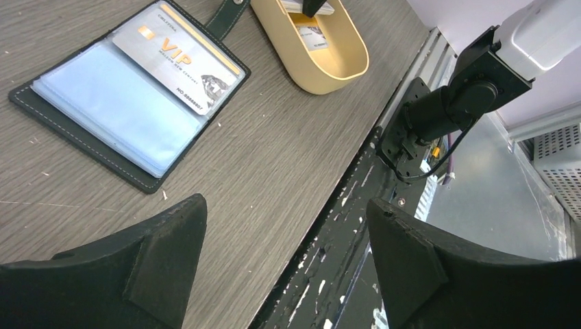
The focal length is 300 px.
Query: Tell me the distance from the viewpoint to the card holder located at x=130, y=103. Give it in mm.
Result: Approximately 215 millimetres.
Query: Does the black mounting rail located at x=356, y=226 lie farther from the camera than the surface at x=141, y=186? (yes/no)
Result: yes
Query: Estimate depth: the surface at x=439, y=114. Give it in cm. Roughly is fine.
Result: It's about 37 centimetres away.
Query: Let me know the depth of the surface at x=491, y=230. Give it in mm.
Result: Approximately 484 millimetres.
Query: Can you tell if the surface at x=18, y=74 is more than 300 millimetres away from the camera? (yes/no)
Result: no
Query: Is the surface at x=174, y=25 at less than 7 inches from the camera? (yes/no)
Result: no
